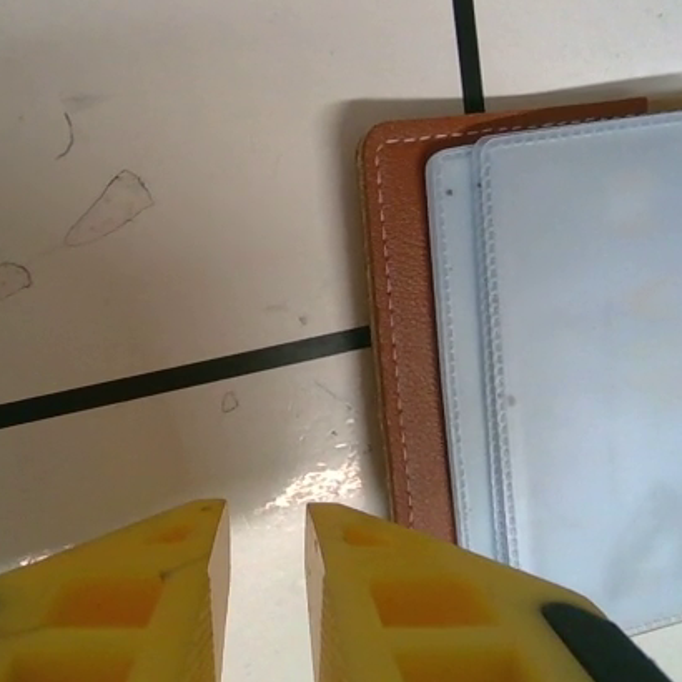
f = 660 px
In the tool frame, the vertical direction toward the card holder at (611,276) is up.
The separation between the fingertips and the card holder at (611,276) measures 74 mm.
